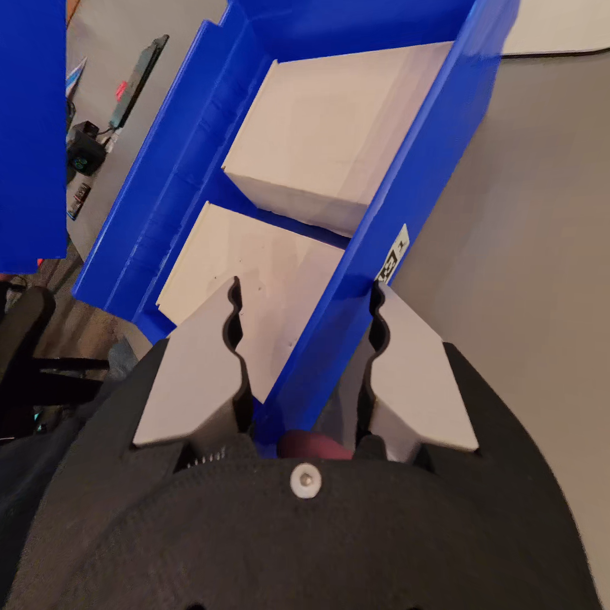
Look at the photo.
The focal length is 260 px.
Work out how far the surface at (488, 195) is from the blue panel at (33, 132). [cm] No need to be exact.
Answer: 38
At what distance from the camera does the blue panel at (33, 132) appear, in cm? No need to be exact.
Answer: 23
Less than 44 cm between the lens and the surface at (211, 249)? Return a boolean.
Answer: true
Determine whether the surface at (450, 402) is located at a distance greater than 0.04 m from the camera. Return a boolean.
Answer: true
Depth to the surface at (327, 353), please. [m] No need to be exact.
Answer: 0.14
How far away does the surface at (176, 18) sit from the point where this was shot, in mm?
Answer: 531
